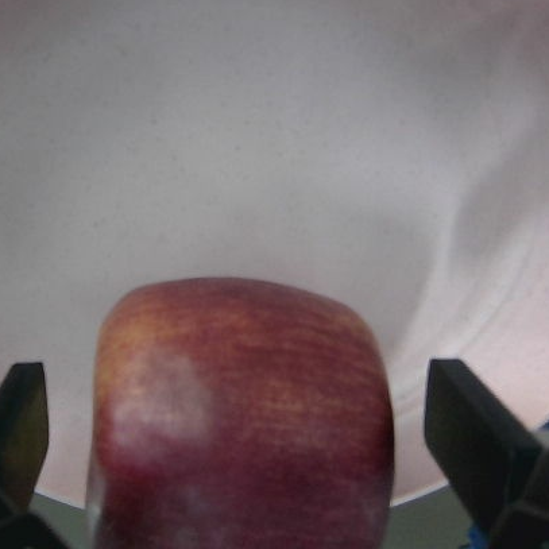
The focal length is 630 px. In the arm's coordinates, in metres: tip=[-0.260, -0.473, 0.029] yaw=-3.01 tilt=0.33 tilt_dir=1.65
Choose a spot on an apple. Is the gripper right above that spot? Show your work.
Apple: pixel (246, 421)
Where the gripper would land: (231, 304)
Error right in the picture ≈ 0.001 m
Error up in the picture ≈ 0.023 m (as if seen from straight overhead; perspective puts the point's pixel below the landing spot)
Picture right, in the arm's axes = (cos(yaw), sin(yaw)) = (cos(-3.01), sin(-3.01)) = (-0.991, -0.131)
Picture up, in the arm's axes = (-sin(yaw), cos(yaw)) = (0.131, -0.991)
Move = error right × picture right + error up × picture up = 0.001 × (-0.991, -0.131) + 0.023 × (0.131, -0.991) = (0.002, -0.023) m
Target = tip + move = (-0.260, -0.473) + (0.002, -0.023) = (-0.258, -0.496) m
Distance to move = √(0.002² + (-0.023)²) = 0.023 m
Lined up (within 0.02 m)? 0.023 ≥ 0.02, so no
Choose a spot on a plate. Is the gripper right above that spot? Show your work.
Plate: pixel (87, 100)
Where the gripper would land: (231, 304)
Error right in the picture ≈ -0.036 m
Error up in the picture ≈ 0.064 m
Picture right, in the arm's axes = (cos(yaw), sin(yaw)) = (cos(-3.01), sin(-3.01)) = (-0.991, -0.131)
Picture up, in the arm's axes = (-sin(yaw), cos(yaw)) = (0.131, -0.991)
Move = error right × picture right + error up × picture up = -0.036 × (-0.991, -0.131) + 0.064 × (0.131, -0.991) = (0.044, -0.059) m
Target = tip + move = (-0.260, -0.473) + (0.044, -0.059) = (-0.216, -0.532) m
Distance to move = √(0.044² + (-0.059)²) = 0.074 m
Lined up (within 0.02 m)? 0.074 ≥ 0.02, so no
